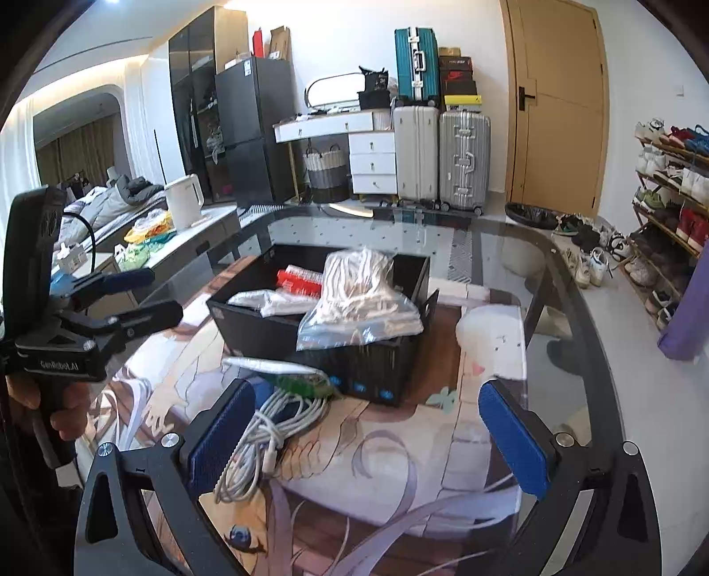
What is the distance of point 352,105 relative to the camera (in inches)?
69.50

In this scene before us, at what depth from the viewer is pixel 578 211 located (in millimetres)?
1776

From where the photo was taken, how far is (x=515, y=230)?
50.6cm

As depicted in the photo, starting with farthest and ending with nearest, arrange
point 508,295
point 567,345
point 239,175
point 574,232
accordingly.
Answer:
1. point 239,175
2. point 574,232
3. point 508,295
4. point 567,345

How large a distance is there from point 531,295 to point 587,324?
9.1cm

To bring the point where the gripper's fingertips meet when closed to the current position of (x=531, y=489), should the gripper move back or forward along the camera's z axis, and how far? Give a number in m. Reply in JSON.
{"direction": "back", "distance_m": 0.074}

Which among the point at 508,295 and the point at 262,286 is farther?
the point at 508,295

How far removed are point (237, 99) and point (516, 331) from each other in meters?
2.60

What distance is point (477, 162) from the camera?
4.937ft

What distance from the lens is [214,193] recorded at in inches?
96.00

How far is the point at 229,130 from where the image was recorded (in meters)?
1.85

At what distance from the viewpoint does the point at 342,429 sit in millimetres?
196

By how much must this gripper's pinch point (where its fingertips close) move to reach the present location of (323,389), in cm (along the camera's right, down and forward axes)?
(-3.5, 2.6, 6.8)

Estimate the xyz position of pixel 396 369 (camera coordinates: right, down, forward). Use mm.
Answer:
(19, 42, 178)

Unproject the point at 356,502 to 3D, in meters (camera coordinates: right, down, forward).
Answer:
(-0.008, 0.131, 0.149)

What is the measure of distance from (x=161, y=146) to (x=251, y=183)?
161.2 cm

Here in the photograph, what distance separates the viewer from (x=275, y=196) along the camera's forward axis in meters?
2.17

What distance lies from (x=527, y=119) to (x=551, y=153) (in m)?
0.34

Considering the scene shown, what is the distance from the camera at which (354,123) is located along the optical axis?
1618mm

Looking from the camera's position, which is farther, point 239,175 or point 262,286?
point 239,175

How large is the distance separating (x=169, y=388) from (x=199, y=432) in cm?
22.8

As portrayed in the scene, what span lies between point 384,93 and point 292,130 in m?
0.78

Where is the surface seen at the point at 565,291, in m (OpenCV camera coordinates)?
(0.290, -0.023, 0.323)

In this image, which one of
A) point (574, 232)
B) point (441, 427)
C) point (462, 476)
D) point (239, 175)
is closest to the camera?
point (462, 476)

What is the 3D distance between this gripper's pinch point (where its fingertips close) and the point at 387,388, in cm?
7.0

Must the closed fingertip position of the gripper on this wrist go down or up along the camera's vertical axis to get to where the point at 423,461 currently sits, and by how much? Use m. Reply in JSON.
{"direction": "down", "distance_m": 0.074}

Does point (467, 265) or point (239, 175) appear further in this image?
point (239, 175)
